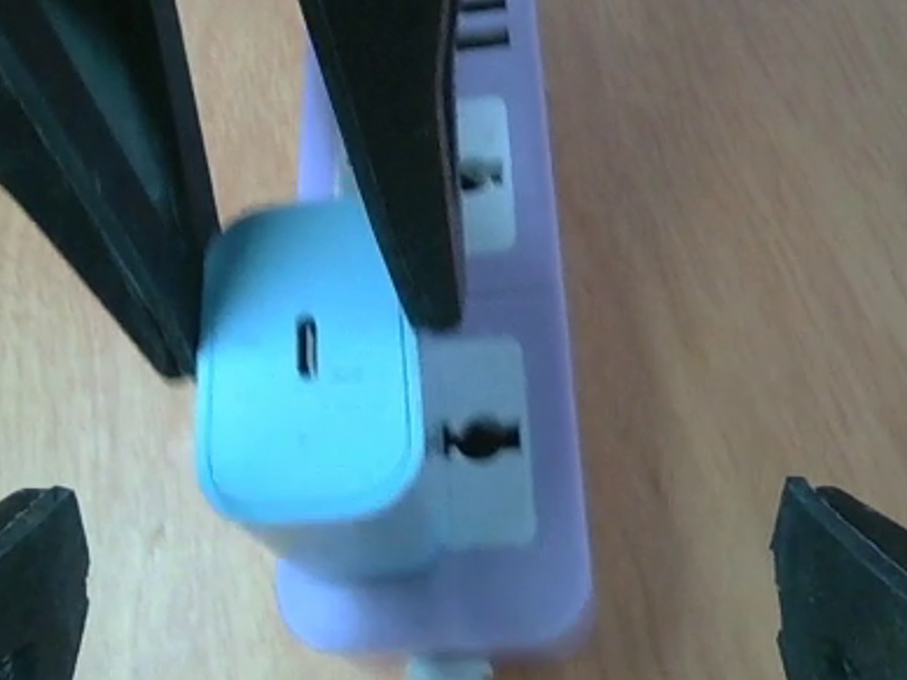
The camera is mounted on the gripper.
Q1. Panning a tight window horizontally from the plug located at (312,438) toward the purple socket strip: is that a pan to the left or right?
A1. Right

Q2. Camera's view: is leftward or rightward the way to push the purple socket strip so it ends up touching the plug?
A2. Leftward

